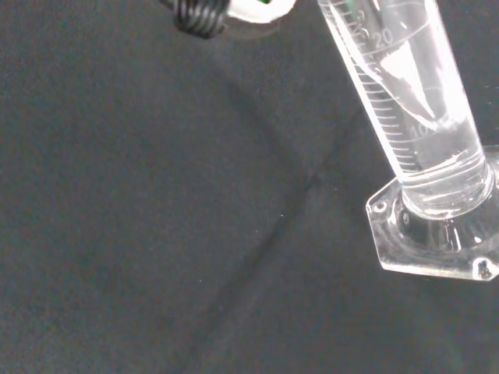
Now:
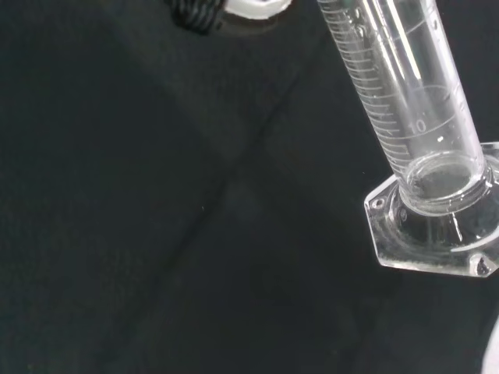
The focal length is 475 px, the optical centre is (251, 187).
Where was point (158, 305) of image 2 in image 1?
[235, 321]
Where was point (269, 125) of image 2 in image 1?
[352, 127]
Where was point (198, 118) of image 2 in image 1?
[273, 116]
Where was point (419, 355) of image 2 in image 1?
out of view
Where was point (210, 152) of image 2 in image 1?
[288, 153]
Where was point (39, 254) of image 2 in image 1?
[107, 255]
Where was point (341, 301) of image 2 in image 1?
[448, 335]
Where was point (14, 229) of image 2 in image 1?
[82, 227]
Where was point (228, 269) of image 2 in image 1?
[312, 287]
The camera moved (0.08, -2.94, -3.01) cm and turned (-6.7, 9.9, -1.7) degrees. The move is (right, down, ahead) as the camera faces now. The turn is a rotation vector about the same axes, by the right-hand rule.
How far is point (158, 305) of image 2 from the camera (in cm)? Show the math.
In image 1: (235, 321)
Lens distortion: small
Without the rotation = (235, 321) rotated by (6.7, -9.9, 1.7) degrees = (150, 263)
Parallax in y = 263 - 305 = -42 px
Pixels from centre = 263 - 187 = 76 px
Depth = (focal length * move down - pixels from centre * move ahead) / parallax = (475 * (-2.94) - 76 * (-3.01)) / (-42) = (-1396.5 - (-228.76)) / (-42) = -1167.74 / (-42) = 27.8 cm
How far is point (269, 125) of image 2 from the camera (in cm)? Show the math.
In image 1: (352, 127)
Lens distortion: small
Without the rotation = (352, 127) rotated by (6.7, -9.9, 1.7) degrees = (272, 73)
Parallax in y = 73 - 125 = -52 px
Pixels from centre = 73 - 187 = -114 px
Depth = (focal length * move down - pixels from centre * move ahead) / parallax = (475 * (-2.94) - (-114) * (-3.01)) / (-52) = (-1396.5 - 343.14) / (-52) = -1739.64 / (-52) = 33.5 cm
